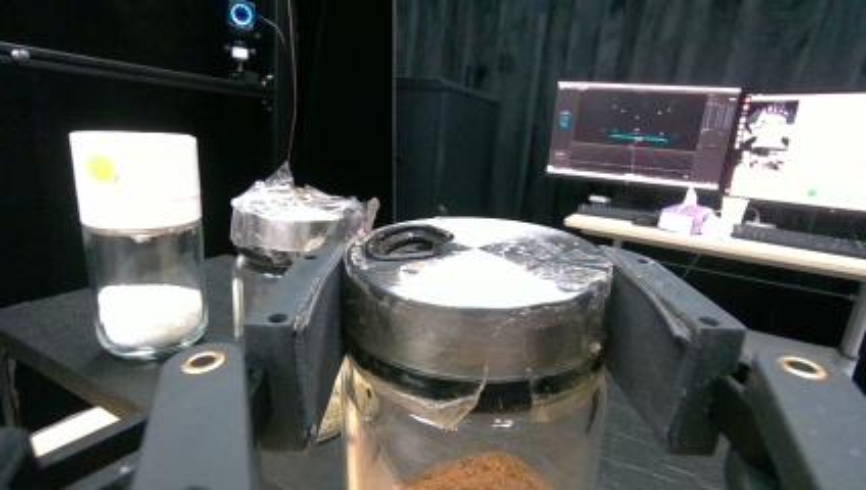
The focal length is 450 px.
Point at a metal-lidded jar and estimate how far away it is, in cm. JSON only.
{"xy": [476, 292], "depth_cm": 7.1}
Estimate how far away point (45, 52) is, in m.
0.914
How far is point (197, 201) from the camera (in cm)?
26.3
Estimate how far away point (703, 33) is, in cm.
166.8
